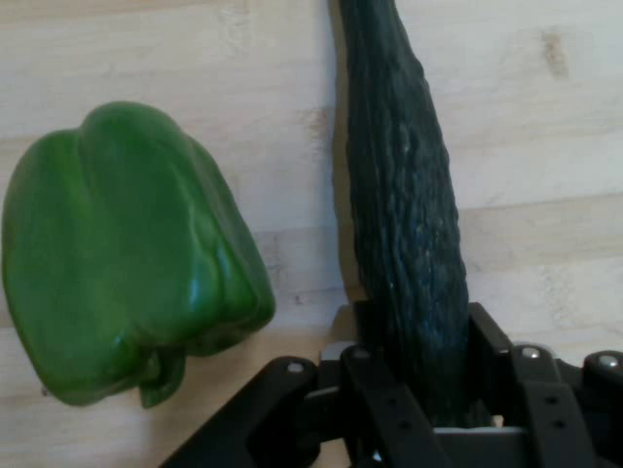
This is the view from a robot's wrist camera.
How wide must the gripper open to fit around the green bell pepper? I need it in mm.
73
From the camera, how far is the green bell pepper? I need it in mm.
157
